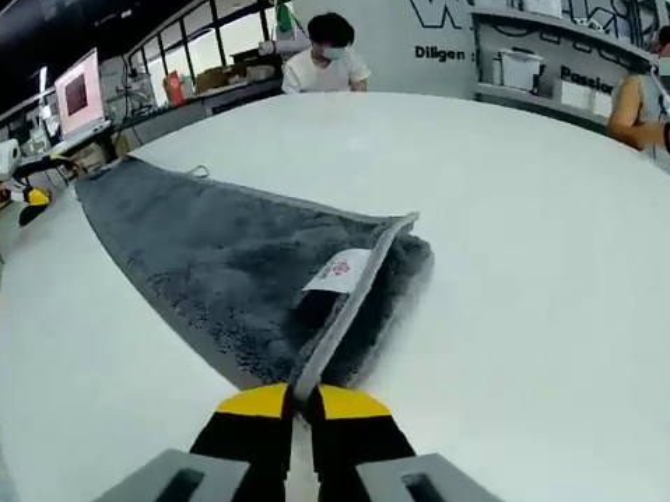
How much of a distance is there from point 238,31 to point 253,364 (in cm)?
459.4

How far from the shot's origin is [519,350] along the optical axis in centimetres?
14.6

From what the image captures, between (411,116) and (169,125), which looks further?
(169,125)

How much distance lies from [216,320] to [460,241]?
7.79 inches

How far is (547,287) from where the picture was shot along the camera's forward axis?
18.0 cm

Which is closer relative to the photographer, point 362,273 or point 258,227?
point 362,273

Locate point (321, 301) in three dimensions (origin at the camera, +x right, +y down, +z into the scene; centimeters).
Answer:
(-0.7, 2.7, 15.7)

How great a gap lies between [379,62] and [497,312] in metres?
2.775

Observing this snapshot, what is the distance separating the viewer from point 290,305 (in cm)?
17.1

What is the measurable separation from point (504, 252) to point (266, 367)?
0.200 metres

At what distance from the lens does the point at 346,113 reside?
66.9 cm

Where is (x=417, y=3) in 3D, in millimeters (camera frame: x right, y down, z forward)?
(777, -2078, 1772)

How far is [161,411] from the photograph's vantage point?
0.130 meters

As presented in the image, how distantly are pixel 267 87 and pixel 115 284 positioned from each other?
2681mm

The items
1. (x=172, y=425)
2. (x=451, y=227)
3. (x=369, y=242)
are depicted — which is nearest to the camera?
(x=172, y=425)

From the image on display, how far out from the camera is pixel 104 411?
124 millimetres

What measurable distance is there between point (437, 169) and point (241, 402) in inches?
13.68

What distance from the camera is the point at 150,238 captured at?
0.265 m

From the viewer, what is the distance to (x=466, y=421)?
0.392 feet

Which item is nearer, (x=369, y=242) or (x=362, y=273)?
(x=362, y=273)

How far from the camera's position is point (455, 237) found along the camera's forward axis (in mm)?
239

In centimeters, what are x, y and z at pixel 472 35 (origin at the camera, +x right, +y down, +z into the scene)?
(118.2, -172.8, 173.8)

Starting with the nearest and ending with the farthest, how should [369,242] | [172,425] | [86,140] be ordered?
[172,425] < [369,242] < [86,140]
